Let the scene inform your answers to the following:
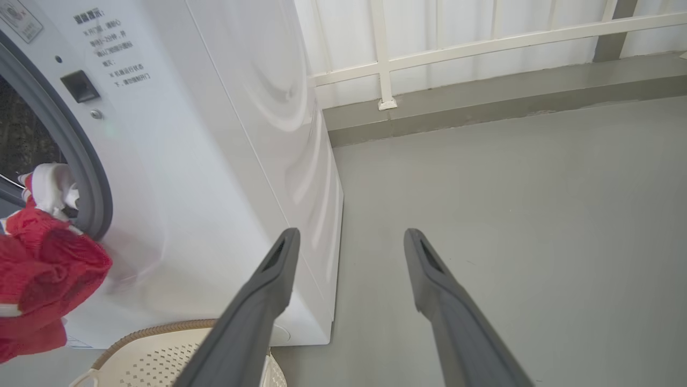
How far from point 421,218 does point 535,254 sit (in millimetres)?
235

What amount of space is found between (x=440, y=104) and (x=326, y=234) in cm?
71.1

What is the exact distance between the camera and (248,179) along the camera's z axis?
250mm

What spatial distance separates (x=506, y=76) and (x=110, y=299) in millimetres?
1300

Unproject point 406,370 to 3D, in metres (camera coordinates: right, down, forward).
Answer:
(0.097, 0.272, 0.401)

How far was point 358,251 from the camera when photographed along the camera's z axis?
60.4cm

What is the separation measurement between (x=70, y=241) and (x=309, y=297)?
0.953ft

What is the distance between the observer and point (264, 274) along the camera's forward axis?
81 millimetres

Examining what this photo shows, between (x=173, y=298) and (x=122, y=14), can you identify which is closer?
(x=122, y=14)

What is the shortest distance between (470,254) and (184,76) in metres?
0.550

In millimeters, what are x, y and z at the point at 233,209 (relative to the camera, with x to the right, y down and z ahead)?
(-104, 16, 249)

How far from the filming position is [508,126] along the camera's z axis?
851 mm

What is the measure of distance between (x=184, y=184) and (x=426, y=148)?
77.1 centimetres

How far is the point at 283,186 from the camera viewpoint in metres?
0.326

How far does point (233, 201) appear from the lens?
0.798 ft

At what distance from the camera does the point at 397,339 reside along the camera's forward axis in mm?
438

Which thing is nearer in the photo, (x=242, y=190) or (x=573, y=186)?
(x=242, y=190)

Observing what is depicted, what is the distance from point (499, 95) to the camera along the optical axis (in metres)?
0.889

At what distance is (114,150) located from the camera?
23.5cm

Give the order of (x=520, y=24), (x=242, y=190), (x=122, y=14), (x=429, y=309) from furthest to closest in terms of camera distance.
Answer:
(x=520, y=24)
(x=242, y=190)
(x=122, y=14)
(x=429, y=309)

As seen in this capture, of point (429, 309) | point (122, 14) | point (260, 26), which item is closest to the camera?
point (429, 309)

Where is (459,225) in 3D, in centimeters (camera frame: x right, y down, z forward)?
(26.3, 7.4, 59.6)

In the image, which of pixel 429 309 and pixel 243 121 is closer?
pixel 429 309
